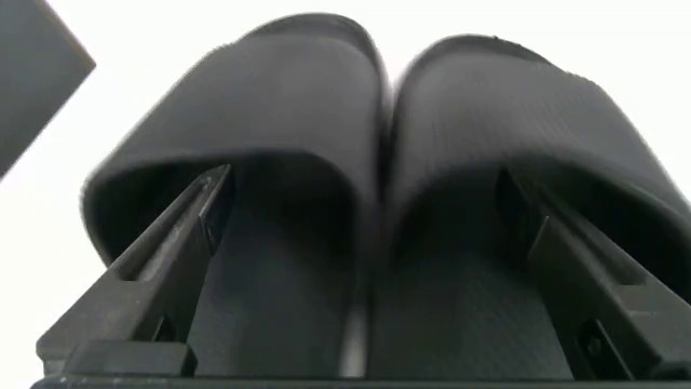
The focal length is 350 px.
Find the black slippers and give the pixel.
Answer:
[491,130]

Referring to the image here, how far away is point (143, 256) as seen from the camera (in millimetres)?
82
